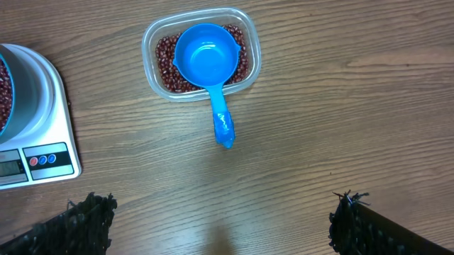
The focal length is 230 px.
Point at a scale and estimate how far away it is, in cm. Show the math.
Location: (38, 153)
Edge pixels: (40, 55), (40, 183)
Size in the image = 183 - 55 = 128 px
Real size ≈ 20.3 cm
Depth = focal length · real size / size in the image = 230 · 20.3 / 128 = 36.5 cm
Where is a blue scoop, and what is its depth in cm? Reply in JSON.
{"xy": [207, 49], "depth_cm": 35.0}
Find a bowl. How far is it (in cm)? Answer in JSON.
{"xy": [171, 25], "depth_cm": 31.8}
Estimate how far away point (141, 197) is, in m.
0.394
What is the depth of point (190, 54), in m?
0.347
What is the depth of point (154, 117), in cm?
38.7
